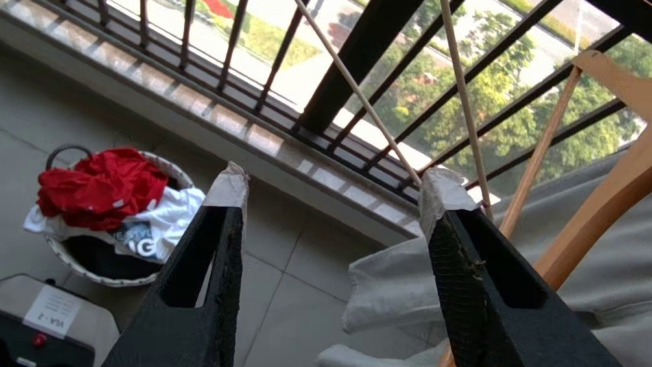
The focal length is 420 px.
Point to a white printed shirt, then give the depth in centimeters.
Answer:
(163, 225), 104.0 centimeters

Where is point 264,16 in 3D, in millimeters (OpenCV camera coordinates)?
(-150, -402, 1016)

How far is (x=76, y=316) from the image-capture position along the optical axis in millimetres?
986

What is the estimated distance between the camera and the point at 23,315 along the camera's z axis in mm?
953

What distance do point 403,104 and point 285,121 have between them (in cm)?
37.6

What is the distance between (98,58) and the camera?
47.70 inches

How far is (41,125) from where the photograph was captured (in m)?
1.357

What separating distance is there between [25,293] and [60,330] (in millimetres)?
124

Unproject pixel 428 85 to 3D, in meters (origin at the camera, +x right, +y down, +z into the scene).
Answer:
(0.239, -0.229, 1.003)

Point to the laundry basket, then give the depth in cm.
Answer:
[98,277], 97.4 cm

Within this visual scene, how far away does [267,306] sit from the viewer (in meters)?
1.408

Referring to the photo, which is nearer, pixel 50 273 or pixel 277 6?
pixel 277 6

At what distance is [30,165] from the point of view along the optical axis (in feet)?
4.288

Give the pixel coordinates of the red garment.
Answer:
(102,186)

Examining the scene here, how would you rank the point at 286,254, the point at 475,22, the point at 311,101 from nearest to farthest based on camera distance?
the point at 475,22 → the point at 311,101 → the point at 286,254

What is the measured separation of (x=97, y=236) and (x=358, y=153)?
2.551 ft

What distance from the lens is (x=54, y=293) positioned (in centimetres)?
98.7

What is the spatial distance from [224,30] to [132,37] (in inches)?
12.69

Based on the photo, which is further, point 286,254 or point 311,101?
point 286,254

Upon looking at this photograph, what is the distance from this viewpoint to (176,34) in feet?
3.955
